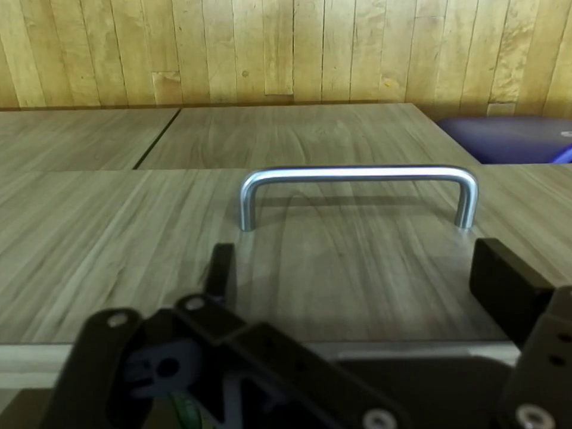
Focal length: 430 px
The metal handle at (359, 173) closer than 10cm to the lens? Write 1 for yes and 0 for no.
0
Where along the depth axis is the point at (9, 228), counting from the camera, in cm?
20.3cm
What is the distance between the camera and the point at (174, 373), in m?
0.106m
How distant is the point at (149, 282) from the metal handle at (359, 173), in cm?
9.6cm
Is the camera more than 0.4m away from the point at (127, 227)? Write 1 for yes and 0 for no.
0
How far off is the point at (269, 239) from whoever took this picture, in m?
0.192m
